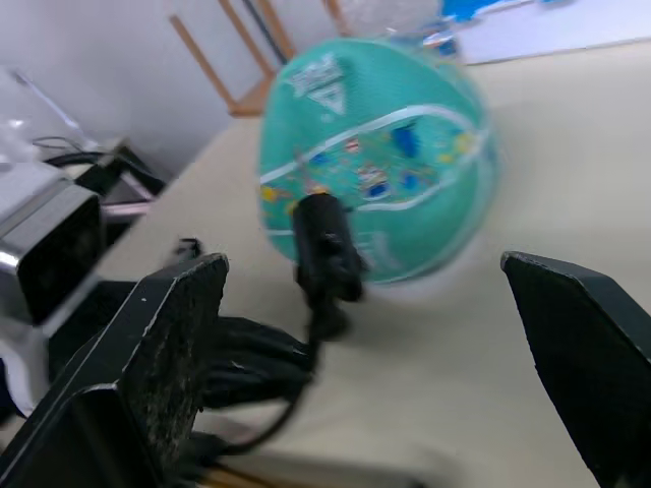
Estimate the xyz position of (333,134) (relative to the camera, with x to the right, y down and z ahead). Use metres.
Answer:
(0.005, -0.076, 0.285)

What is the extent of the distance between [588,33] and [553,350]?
433 millimetres

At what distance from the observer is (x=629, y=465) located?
0.205ft

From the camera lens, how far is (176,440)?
0.230 ft

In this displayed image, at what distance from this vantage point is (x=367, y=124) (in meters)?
0.264

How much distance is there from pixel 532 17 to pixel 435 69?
10.00 inches

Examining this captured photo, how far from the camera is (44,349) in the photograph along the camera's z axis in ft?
0.507

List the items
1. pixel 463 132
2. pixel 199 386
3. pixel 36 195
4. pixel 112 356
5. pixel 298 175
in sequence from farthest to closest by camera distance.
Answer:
pixel 298 175, pixel 463 132, pixel 36 195, pixel 199 386, pixel 112 356

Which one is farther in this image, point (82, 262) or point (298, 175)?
point (298, 175)

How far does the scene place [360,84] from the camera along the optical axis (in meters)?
0.254

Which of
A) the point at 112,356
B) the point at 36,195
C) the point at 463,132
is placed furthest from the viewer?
the point at 463,132

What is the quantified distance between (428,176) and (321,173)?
0.296 ft

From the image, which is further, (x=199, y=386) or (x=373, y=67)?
(x=373, y=67)

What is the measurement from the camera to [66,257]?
0.489 ft

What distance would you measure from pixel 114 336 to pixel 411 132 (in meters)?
0.215

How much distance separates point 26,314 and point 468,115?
243mm

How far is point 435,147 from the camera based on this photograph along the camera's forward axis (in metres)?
0.233

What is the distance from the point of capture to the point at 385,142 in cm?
26.0

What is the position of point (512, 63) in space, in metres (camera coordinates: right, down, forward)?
(0.212, -0.202, 0.448)

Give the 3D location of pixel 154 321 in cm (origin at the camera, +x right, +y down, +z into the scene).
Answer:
(-2.8, 1.3, 6.3)

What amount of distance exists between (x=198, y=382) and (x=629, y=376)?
7.6 cm

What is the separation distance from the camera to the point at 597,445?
0.226 ft

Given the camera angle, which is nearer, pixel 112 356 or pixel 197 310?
pixel 112 356
